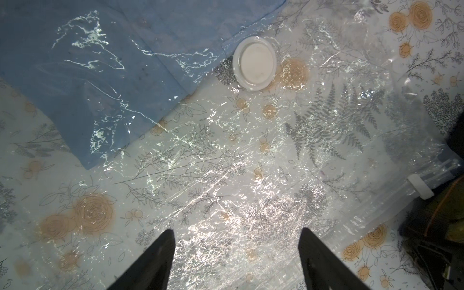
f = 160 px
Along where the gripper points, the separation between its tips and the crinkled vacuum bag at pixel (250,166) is 11 centimetres.
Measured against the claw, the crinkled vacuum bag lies right.
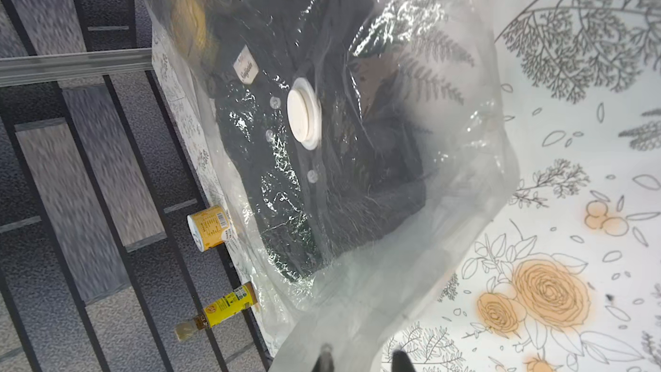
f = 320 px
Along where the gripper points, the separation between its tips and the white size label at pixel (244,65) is 25 centimetres.
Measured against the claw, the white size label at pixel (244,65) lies left.
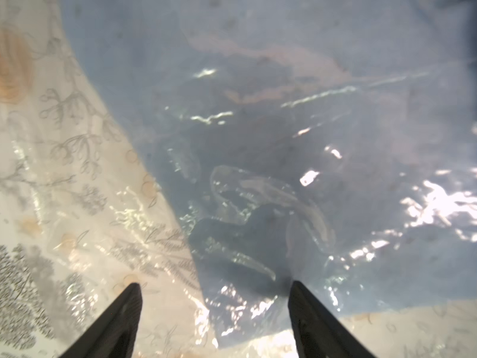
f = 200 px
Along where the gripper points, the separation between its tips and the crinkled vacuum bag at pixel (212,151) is 4 centimetres.
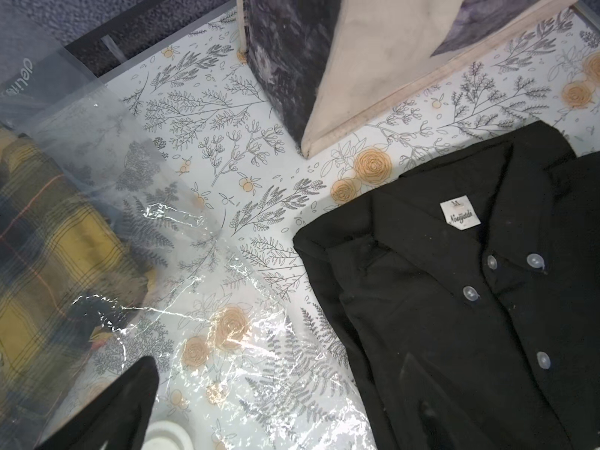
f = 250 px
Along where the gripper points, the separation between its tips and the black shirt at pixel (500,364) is 7 centimetres.
